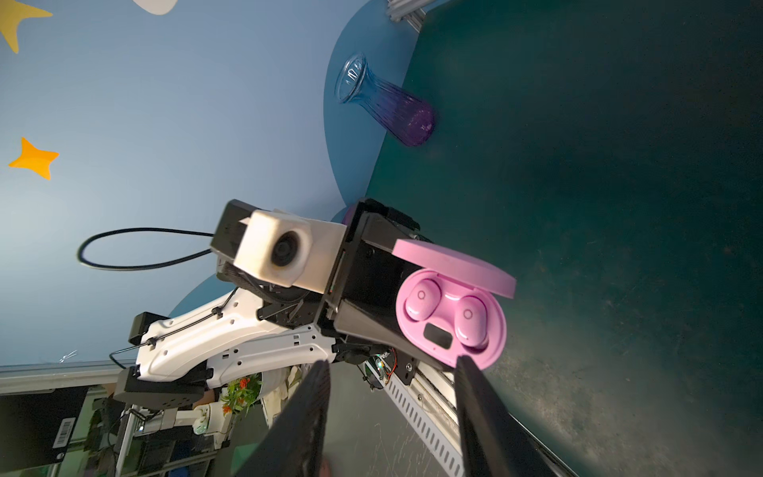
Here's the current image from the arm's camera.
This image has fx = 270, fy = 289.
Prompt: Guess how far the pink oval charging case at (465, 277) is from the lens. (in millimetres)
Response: Somewhere near 108mm.

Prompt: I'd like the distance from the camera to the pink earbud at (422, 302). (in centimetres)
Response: It's roughly 13.7cm from the lens.

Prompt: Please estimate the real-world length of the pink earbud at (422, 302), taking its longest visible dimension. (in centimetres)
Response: Around 2.1cm, longest side.

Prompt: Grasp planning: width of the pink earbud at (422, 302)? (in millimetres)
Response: Maybe 14mm.

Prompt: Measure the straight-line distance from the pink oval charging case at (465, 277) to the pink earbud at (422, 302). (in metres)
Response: About 0.036m apart.

